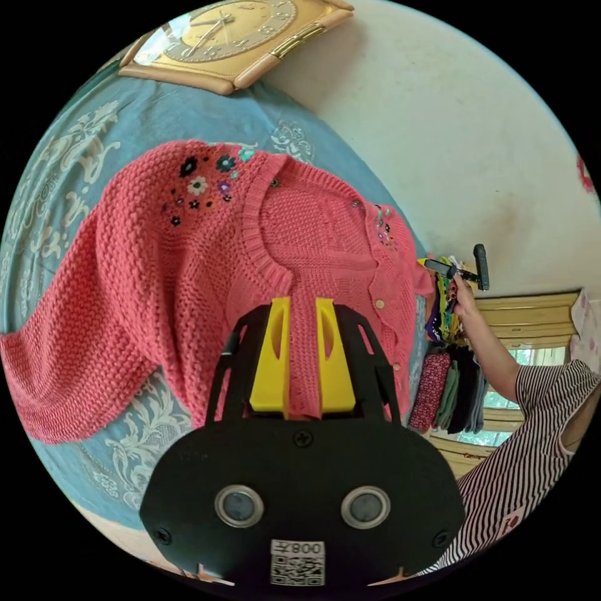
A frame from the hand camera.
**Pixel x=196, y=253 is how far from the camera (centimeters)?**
16.0 cm, roughly.

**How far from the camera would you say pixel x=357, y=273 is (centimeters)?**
Maybe 35.5 cm.

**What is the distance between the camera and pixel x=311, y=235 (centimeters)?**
About 27.9 cm from the camera.

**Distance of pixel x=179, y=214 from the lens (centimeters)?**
That's 15.0 cm.

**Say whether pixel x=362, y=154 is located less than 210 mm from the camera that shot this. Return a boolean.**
false

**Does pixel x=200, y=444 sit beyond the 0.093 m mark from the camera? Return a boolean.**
false

